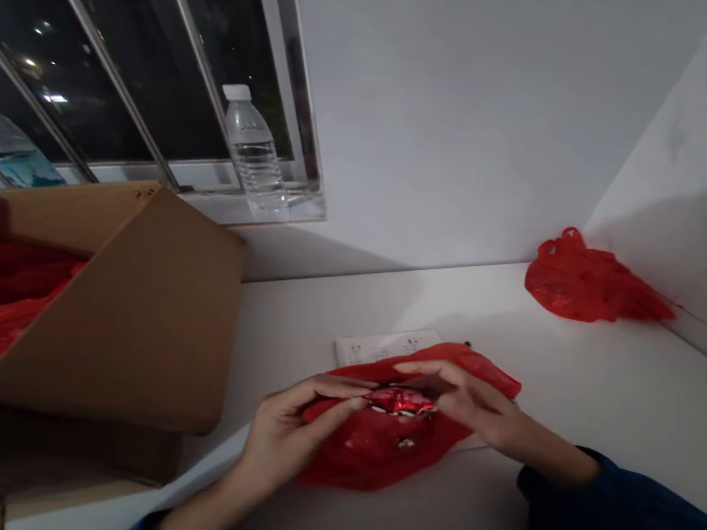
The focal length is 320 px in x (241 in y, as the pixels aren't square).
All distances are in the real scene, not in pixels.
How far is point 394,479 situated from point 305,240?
0.467 metres

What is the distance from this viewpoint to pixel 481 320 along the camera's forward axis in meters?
0.508

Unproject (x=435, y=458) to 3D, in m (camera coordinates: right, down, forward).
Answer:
(0.084, 0.264, 0.301)

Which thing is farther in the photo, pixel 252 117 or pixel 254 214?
pixel 254 214

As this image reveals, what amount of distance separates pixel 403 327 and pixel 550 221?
41.8 cm

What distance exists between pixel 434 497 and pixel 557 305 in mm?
418

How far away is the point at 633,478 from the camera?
0.217 m

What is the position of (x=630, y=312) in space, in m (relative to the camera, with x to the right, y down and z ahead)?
(0.465, 0.105, 0.494)

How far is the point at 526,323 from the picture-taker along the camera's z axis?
1.630 ft

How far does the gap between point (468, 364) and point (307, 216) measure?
40.4 centimetres

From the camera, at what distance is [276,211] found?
59.6cm

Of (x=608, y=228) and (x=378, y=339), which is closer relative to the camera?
(x=378, y=339)

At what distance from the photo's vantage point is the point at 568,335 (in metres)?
0.466

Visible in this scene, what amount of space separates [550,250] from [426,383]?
1.781 feet

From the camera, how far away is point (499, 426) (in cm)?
22.1

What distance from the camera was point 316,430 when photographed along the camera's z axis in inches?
9.45

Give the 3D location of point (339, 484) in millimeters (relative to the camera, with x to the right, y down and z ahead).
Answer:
(-13, 274, 280)

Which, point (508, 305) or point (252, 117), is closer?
point (252, 117)

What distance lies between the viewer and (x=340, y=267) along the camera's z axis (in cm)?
64.2

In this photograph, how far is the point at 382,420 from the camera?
33.4 centimetres

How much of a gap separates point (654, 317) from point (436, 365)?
471 mm
